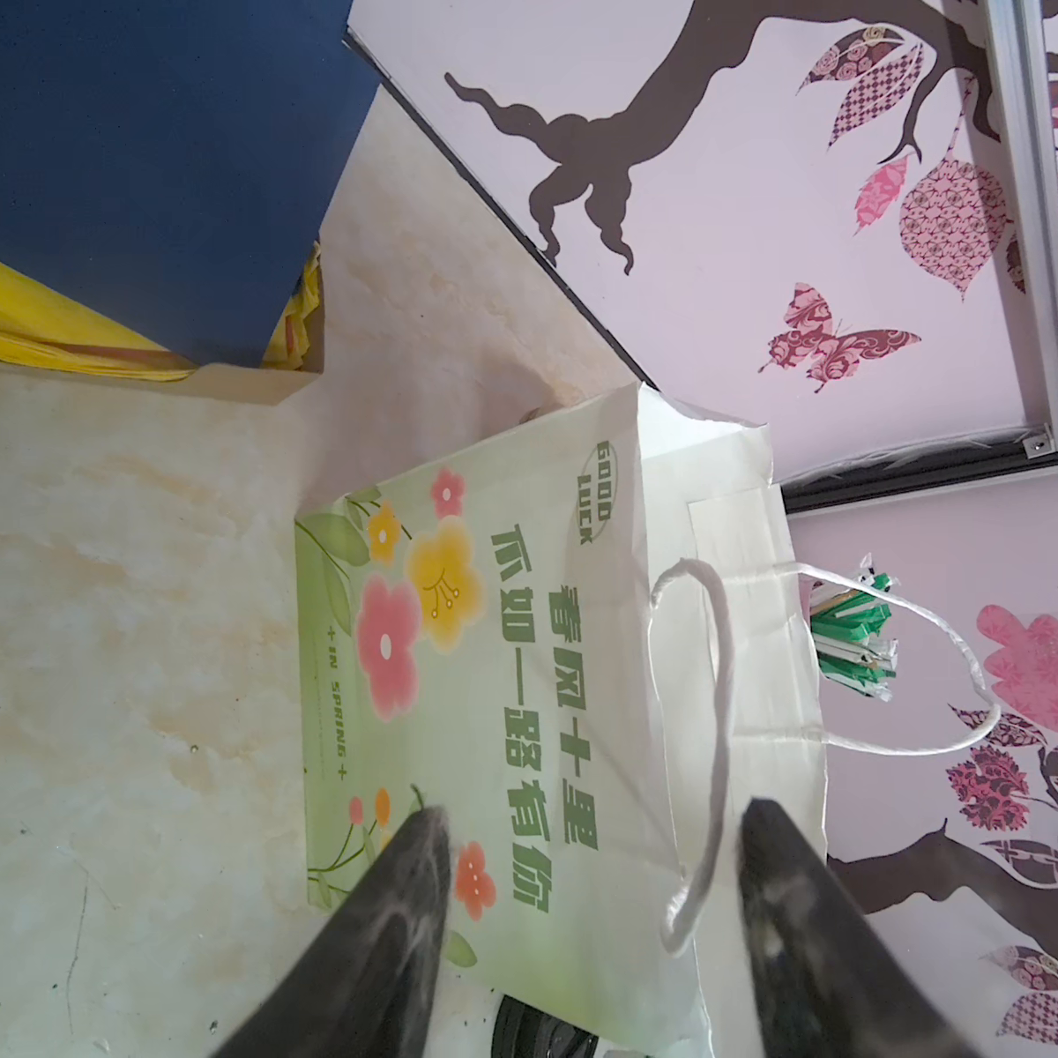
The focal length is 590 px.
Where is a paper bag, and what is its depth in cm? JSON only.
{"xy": [478, 651], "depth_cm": 25.0}
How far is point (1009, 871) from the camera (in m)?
0.65
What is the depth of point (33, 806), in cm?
25.5
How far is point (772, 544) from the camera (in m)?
0.28
